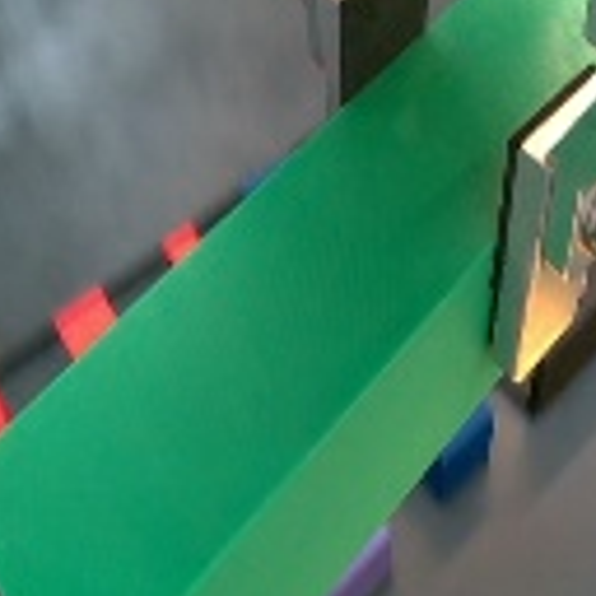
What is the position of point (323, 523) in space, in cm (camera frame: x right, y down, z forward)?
(0.4, 2.7, 11.6)

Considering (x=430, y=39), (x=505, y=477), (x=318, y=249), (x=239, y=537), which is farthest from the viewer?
(x=505, y=477)

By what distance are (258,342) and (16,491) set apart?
37 mm

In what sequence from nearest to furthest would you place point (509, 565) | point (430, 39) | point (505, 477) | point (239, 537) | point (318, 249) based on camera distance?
1. point (239, 537)
2. point (318, 249)
3. point (430, 39)
4. point (509, 565)
5. point (505, 477)

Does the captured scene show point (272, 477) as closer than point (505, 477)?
Yes

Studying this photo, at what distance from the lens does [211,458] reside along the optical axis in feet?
0.344

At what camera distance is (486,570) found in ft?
1.226

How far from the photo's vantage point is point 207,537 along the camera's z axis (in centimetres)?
9.9

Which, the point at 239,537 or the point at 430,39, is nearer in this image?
the point at 239,537

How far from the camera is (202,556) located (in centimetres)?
9.8

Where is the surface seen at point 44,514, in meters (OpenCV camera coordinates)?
(-0.035, 0.023, 0.104)

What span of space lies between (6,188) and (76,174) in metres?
0.041

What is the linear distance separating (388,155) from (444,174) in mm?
10

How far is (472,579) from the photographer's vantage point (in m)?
0.372

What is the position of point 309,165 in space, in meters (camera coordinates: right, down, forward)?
(0.002, -0.017, 0.131)

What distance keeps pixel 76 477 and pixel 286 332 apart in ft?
0.111

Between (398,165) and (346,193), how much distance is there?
0.033ft

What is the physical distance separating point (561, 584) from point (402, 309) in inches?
11.82

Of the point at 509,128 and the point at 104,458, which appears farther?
the point at 509,128

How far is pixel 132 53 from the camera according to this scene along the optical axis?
1.663 ft

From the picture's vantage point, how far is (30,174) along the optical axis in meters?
0.485

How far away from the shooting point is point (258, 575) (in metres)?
0.107

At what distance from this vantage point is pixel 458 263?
11.6 cm
